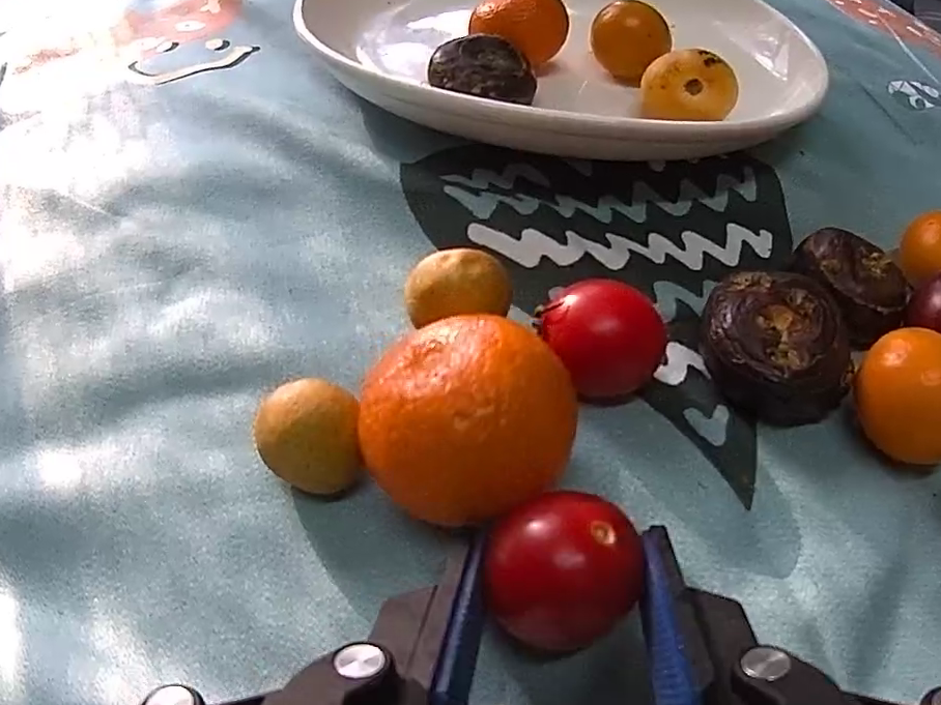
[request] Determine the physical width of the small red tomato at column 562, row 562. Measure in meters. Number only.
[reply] 0.028
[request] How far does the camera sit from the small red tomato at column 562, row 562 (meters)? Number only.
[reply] 0.105
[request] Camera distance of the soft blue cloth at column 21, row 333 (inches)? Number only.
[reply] 5.9
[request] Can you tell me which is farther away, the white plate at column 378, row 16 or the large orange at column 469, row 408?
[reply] white plate
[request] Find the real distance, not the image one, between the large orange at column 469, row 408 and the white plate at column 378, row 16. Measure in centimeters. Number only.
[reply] 27.0
